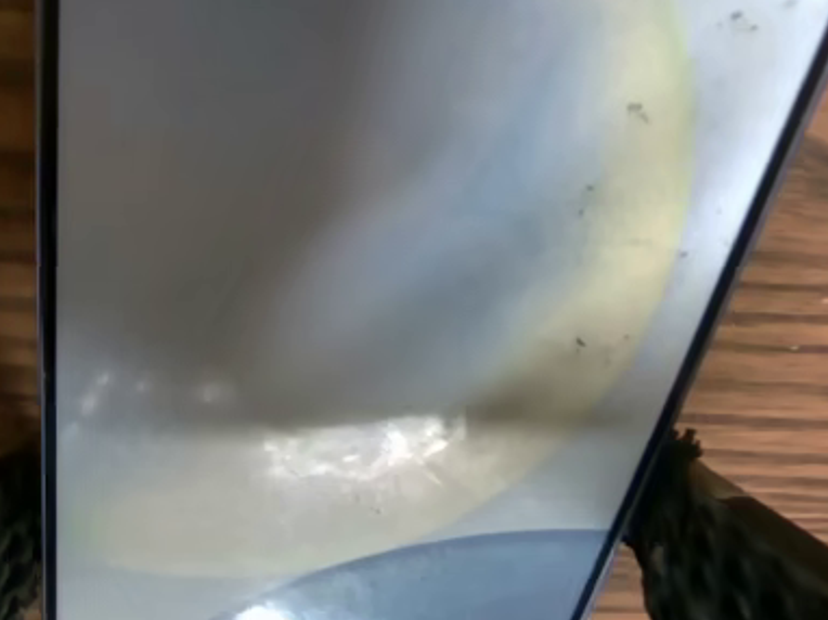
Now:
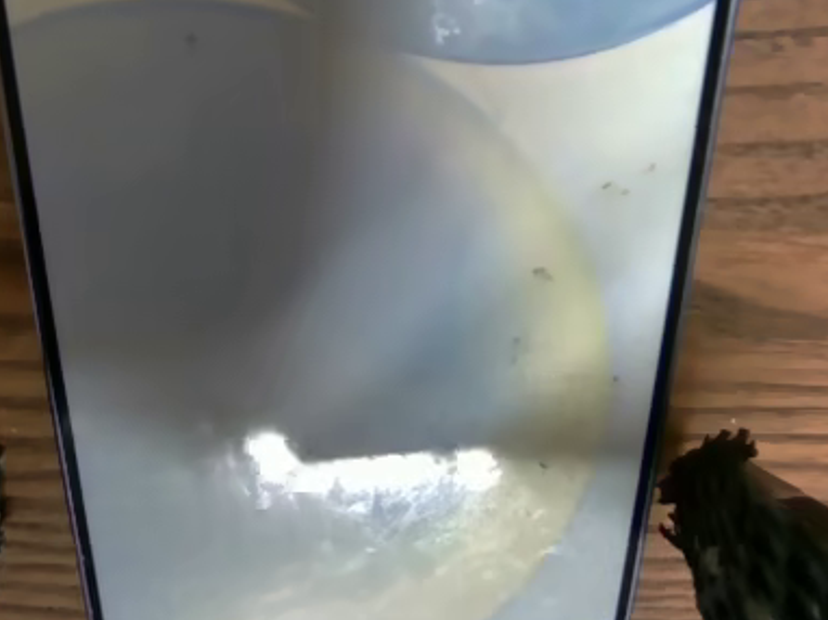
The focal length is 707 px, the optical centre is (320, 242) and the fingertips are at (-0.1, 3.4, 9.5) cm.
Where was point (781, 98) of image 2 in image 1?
out of view
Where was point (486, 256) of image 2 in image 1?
[581, 82]
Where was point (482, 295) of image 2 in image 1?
[564, 133]
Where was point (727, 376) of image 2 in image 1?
[825, 249]
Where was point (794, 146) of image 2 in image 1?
out of view
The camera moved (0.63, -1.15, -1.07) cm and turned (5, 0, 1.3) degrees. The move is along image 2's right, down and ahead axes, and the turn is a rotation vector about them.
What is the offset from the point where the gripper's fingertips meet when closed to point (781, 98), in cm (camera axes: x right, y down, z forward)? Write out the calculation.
In image 1: out of view, so can't triangulate
Depth by eye ≈ 8.4 cm
Right of the camera = (x − centre x) × depth / focal length = (781 − 320) × 8.4 / 707 = 5.5 cm
Down from the camera = (y − centre y) × depth / focal length = (98 − 242) × 8.4 / 707 = -1.7 cm
From the fingertips = (right, down, depth) − fingertips = (5.5, -1.7, 8.4) − (-0.1, 3.4, 9.5) = (5.6, -5.1, -1.1) cm
Would closing now pinch that exact spot? no
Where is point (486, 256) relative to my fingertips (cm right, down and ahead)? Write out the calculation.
In image 1: (581, 82)
Lens distortion: small
Corrected for the turn = (581, 82) rotated by (-5, 0, -1.3) degrees = (574, 140)
Parallax in y = 140 − 256 = -116 px
Pixels from centre = 140 − 242 = -102 px
Depth = (focal length × move down − pixels from centre × move ahead) / parallax = (707 × (-1.15) − (-102) × (-1.07)) / (-116) = (-813.05 − 109.14) / (-116) = -922.19 / (-116) = 7.9 cm
Right of the camera = (x − centre x) × depth / focal length = (486 − 320) × 7.9 / 707 = 1.9 cm
Down from the camera = (y − centre y) × depth / focal length = (256 − 242) × 7.9 / 707 = 0.2 cm
From the fingertips = (right, down, depth) − fingertips = (1.9, 0.2, 7.9) − (-0.1, 3.4, 9.5) = (2.0, -3.2, -1.6) cm
Would closing now pinch that exact spot? no
